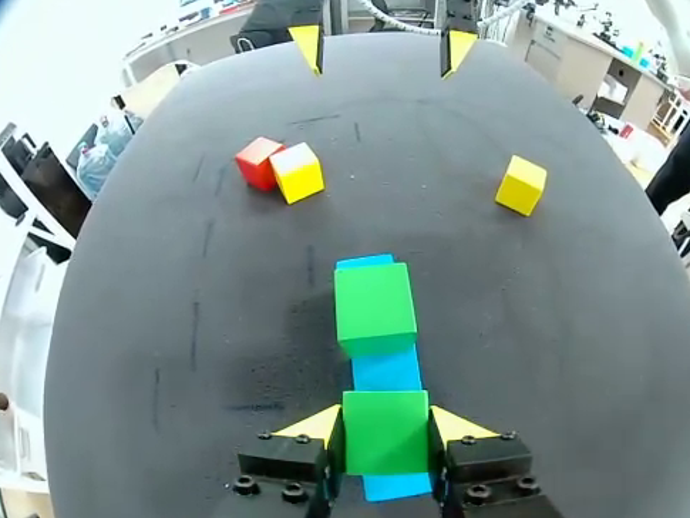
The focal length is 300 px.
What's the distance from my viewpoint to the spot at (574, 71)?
112.9 cm
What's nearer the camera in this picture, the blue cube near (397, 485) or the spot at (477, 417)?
the blue cube near (397, 485)
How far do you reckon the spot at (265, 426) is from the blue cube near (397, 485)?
8.2 cm
